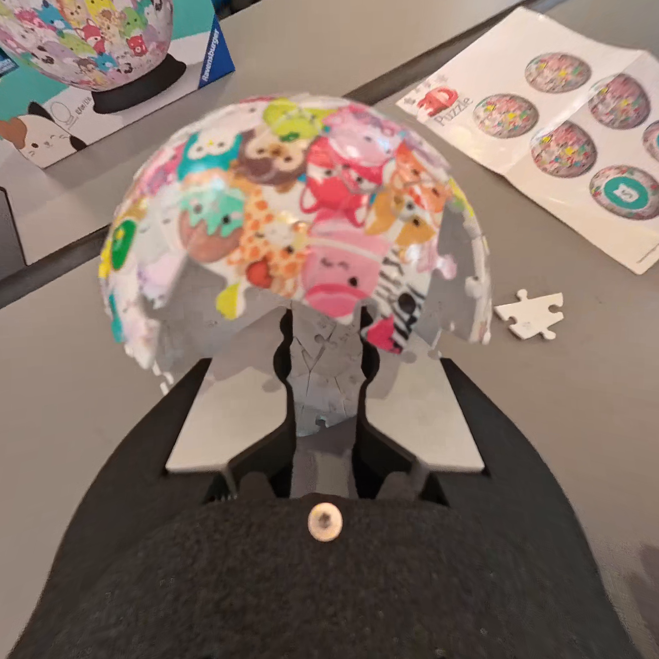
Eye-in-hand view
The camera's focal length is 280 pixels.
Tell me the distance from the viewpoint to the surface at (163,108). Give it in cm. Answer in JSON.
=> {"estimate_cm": 24.6}
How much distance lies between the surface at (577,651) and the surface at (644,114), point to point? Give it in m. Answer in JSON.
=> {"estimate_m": 0.324}
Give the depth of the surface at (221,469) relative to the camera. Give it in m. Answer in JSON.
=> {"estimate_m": 0.061}
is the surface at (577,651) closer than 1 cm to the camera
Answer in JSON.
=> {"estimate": false}
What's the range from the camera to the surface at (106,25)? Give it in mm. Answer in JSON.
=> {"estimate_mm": 191}
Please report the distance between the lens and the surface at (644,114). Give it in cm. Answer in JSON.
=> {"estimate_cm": 20.1}
